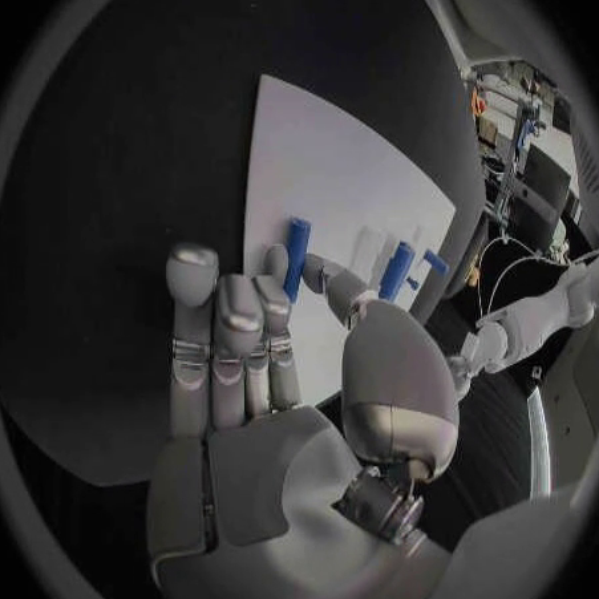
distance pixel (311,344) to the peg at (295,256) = 113 millimetres.
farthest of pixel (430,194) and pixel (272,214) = Pixel (430,194).
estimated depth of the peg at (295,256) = 121 millimetres.
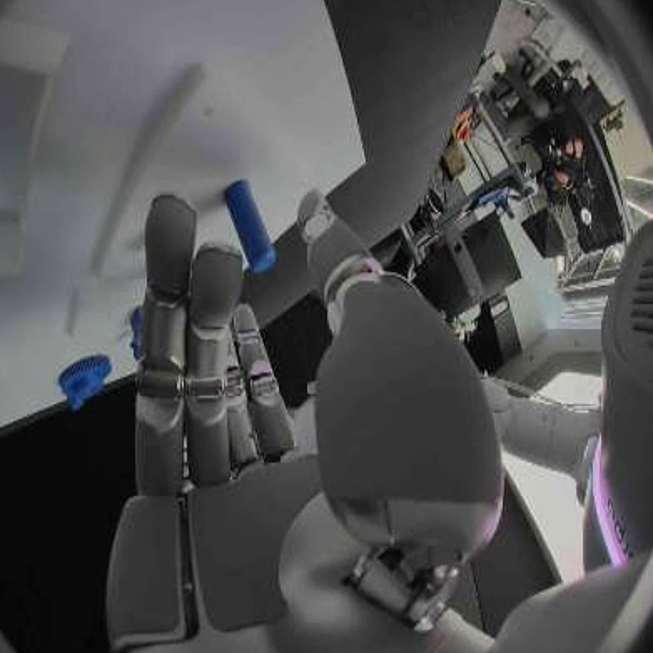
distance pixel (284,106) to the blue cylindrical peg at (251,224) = 53 millimetres.
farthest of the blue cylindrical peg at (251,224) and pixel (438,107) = Pixel (438,107).
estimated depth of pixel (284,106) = 90 millimetres.
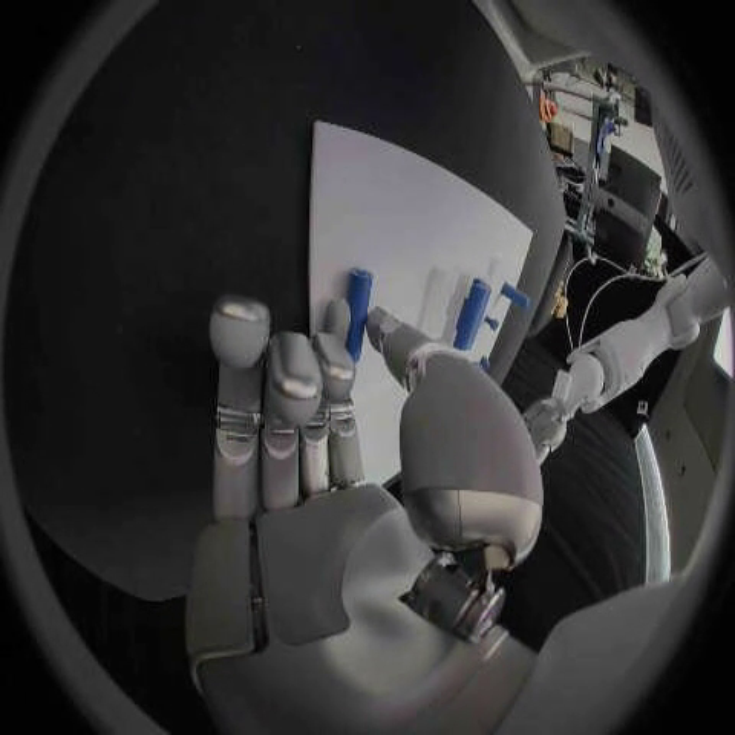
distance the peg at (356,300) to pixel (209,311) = 85 millimetres.
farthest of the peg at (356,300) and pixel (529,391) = Pixel (529,391).
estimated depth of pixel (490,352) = 396 millimetres.
